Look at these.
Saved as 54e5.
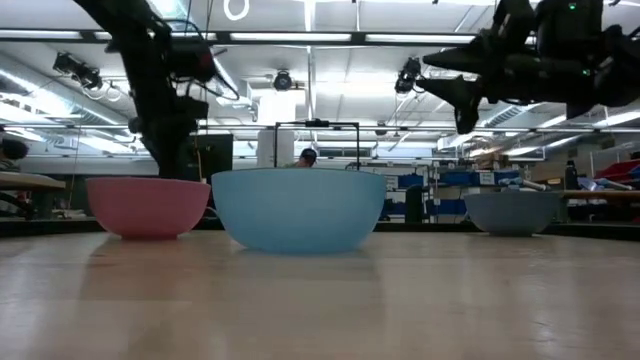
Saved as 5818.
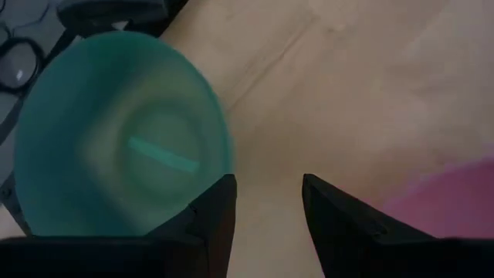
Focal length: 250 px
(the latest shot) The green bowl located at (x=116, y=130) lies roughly 17 cm from the fingertips.
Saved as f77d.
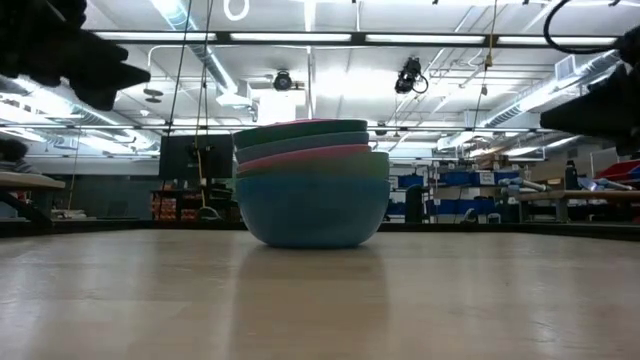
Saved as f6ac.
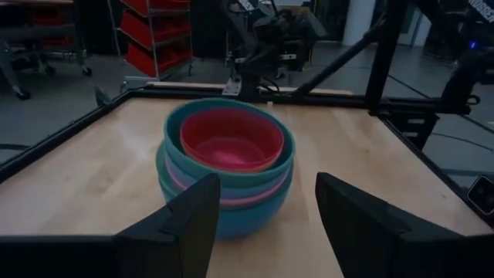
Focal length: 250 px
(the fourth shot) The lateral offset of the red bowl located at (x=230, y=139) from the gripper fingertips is 4 cm to the left.
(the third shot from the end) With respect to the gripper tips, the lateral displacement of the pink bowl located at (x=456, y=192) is 13 cm to the right.
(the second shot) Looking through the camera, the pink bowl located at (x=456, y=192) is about 17 cm away.
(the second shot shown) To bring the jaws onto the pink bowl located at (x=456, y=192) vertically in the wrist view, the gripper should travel 4 cm down.
